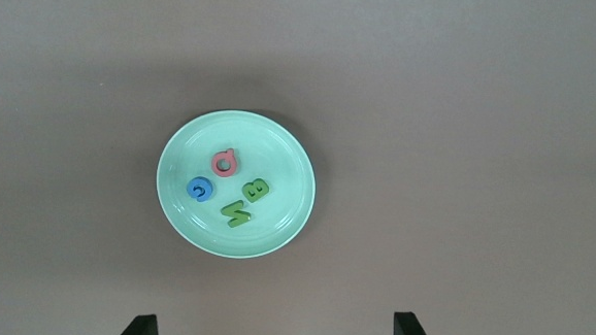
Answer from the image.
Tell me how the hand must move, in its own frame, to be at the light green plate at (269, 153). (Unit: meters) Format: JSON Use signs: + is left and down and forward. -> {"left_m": 0.027, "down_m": -0.047, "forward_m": 0.352}
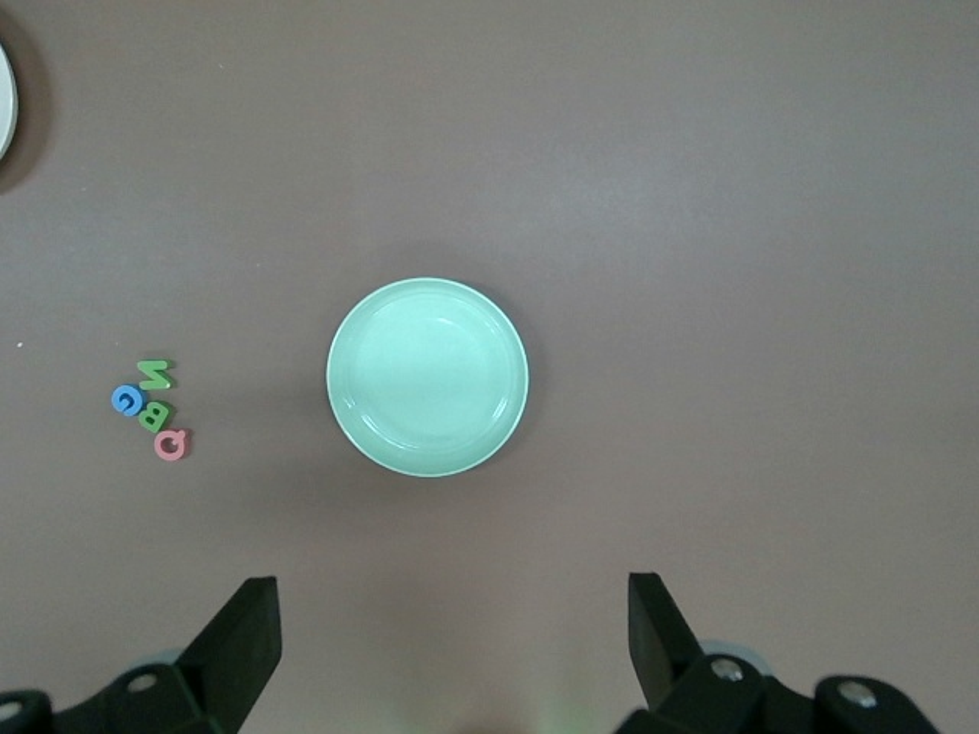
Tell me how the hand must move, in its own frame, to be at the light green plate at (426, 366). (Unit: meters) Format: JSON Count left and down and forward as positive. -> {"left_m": 0.053, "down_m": -0.012, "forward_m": 0.444}
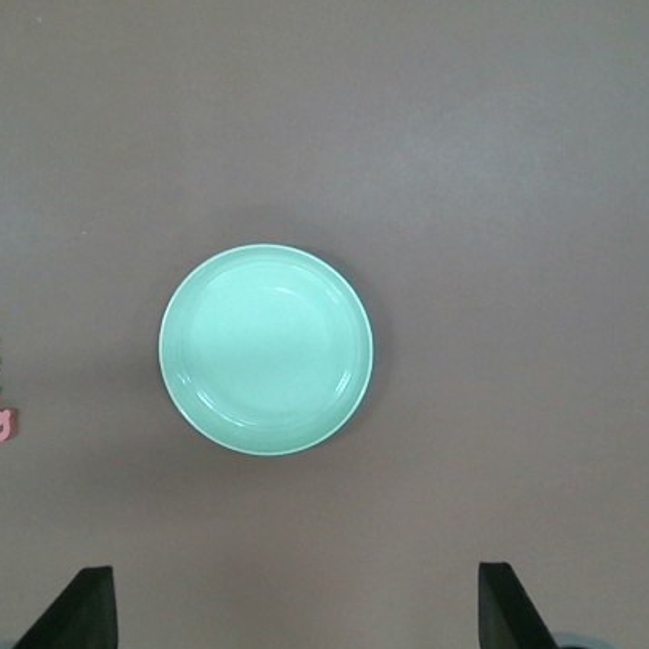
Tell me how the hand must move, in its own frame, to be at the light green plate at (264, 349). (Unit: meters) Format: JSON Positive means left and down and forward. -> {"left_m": 0.055, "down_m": -0.011, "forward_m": 0.433}
